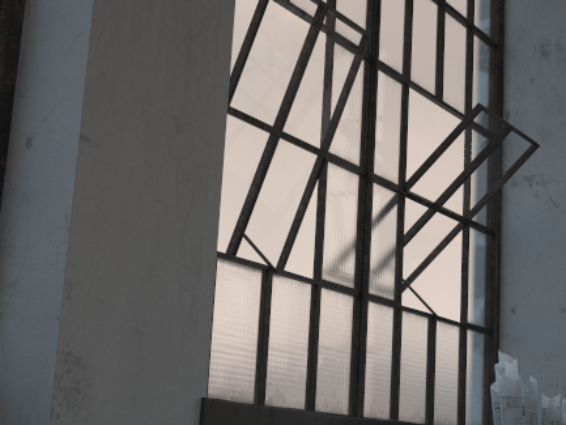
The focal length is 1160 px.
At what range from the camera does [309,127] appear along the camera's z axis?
3955 millimetres

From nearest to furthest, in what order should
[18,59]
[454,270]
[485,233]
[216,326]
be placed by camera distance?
[18,59]
[216,326]
[485,233]
[454,270]

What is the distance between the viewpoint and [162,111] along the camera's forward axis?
2895mm

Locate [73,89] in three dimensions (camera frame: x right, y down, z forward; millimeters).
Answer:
(-486, -286, 2671)

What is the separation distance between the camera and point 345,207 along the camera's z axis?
418cm

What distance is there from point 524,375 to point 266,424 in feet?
7.35

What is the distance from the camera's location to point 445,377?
480 cm

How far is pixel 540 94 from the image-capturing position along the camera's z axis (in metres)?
5.35

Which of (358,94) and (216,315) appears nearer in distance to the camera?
(216,315)

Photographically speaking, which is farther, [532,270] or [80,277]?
[532,270]

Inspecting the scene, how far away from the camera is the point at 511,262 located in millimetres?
5266

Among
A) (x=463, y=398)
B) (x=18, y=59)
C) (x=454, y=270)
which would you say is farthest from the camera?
(x=454, y=270)

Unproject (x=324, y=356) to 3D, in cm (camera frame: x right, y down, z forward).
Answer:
(14, 49, 400)

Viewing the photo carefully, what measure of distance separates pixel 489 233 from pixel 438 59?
2.80ft

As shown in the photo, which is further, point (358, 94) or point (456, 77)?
point (456, 77)

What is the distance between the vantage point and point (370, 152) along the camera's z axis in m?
4.31

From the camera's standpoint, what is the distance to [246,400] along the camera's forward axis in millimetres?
3589

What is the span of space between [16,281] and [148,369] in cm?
39

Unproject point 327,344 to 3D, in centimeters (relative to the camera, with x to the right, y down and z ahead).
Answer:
(15, 45, 402)

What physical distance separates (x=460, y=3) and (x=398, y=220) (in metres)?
1.21

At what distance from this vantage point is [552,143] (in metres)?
5.27

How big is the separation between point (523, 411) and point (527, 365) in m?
1.13

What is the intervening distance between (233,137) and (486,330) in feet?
6.55
